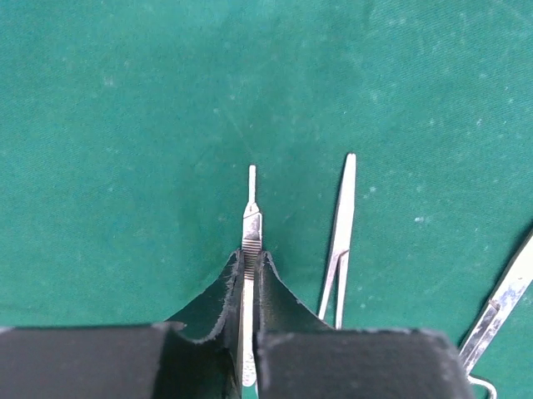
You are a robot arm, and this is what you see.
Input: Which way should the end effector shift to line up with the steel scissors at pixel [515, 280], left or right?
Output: Right
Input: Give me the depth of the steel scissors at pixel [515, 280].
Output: About 5.5 inches
